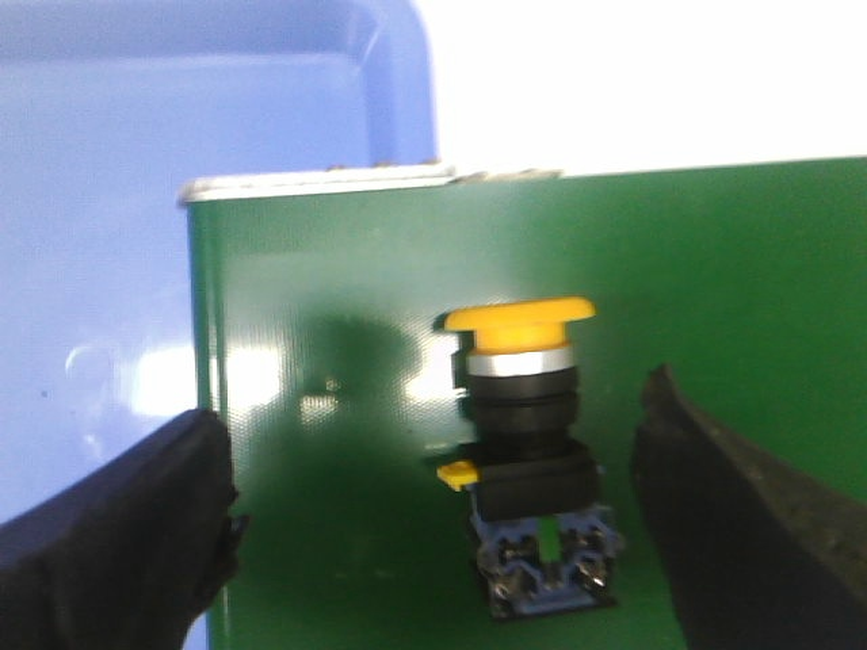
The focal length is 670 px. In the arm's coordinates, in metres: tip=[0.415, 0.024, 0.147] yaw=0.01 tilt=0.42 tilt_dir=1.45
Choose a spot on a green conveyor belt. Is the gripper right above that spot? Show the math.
Green conveyor belt: at (337, 542)
Going straight down, the gripper lands at: (413, 438)
Offset right in the picture ~ -0.018 m
Offset up in the picture ~ -0.027 m
Picture right, in the arm's axes = (cos(yaw), sin(yaw)) = (cos(0.01), sin(0.01)) = (1.000, 0.010)
Picture up, in the arm's axes = (-sin(yaw), cos(yaw)) = (-0.010, 1.000)
Move = offset right * picture right + offset up * picture up = -0.018 * (1.000, 0.010) + (-0.027) * (-0.010, 1.000) = (-0.018, -0.027) m
New position = tip + move = (0.415, 0.024) + (-0.018, -0.027) = (0.397, -0.003) m
Distance to move = sqrt((-0.018)**2 + (-0.027)**2) = 0.032 m
Lined up (within 0.02 m)? 0.032 >= 0.02, so no
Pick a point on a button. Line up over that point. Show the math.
Button: at (522, 406)
Going straight down, the gripper lands at: (413, 438)
Offset right in the picture ~ 0.025 m
Offset up in the picture ~ 0.010 m
Picture right, in the arm's axes = (cos(yaw), sin(yaw)) = (cos(0.01), sin(0.01)) = (1.000, 0.010)
Picture up, in the arm's axes = (-sin(yaw), cos(yaw)) = (-0.010, 1.000)
Move = offset right * picture right + offset up * picture up = 0.025 * (1.000, 0.010) + 0.010 * (-0.010, 1.000) = (0.025, 0.010) m
New position = tip + move = (0.415, 0.024) + (0.025, 0.010) = (0.440, 0.034) m
Distance to move = sqrt(0.025**2 + 0.010**2) = 0.027 m
Lined up before moving (within 0.02 m)? 0.027 >= 0.02, so no
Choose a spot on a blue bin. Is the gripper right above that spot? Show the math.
Blue bin: at (96, 202)
Going straight down, the gripper lands at: (413, 438)
Offset right in the picture ~ -0.110 m
Offset up in the picture ~ 0.070 m
Picture right, in the arm's axes = (cos(yaw), sin(yaw)) = (cos(0.01), sin(0.01)) = (1.000, 0.010)
Picture up, in the arm's axes = (-sin(yaw), cos(yaw)) = (-0.010, 1.000)
Move = offset right * picture right + offset up * picture up = -0.110 * (1.000, 0.010) + 0.070 * (-0.010, 1.000) = (-0.111, 0.069) m
New position = tip + move = (0.415, 0.024) + (-0.111, 0.069) = (0.304, 0.093) m
Distance to move = sqrt((-0.111)**2 + 0.069**2) = 0.131 m
Lined up (within 0.02 m)? 0.131 >= 0.02, so no
